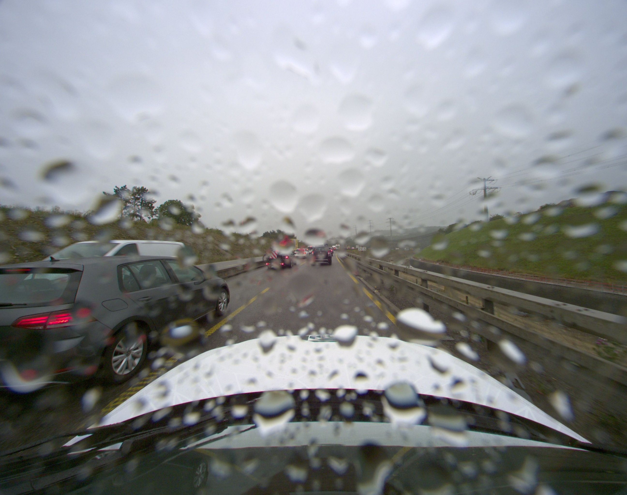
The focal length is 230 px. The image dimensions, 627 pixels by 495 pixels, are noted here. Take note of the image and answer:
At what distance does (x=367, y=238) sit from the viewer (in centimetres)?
1594

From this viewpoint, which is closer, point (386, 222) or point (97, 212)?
point (386, 222)

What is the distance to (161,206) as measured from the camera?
78834mm

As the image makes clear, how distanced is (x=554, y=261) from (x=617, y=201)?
28.5m

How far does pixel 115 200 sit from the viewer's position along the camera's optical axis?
52.7 meters

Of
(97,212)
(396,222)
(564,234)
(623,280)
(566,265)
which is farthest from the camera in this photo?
(564,234)

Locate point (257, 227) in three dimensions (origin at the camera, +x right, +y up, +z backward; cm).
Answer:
(-409, 127, -1595)

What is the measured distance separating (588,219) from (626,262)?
102 ft

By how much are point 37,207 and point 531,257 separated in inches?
3611

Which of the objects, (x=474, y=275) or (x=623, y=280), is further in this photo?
(x=474, y=275)

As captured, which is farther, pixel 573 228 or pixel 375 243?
pixel 573 228

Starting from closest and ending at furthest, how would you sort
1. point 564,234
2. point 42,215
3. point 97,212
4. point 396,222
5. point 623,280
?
point 396,222, point 42,215, point 97,212, point 623,280, point 564,234

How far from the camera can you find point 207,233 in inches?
1983

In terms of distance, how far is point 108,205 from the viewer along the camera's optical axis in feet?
170

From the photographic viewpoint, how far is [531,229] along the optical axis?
79914 millimetres

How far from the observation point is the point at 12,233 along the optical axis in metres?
17.9

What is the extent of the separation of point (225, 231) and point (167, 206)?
97.1 feet

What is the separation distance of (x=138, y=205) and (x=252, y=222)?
5524 centimetres

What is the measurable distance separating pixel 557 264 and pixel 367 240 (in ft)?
196

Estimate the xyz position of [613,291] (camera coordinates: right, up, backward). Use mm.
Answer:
(43757, -6680, -34688)

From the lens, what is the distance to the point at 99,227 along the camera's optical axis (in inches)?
1068

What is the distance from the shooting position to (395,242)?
15.4 metres

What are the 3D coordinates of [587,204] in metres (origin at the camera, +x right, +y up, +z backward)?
(79.02, 12.02, -68.63)
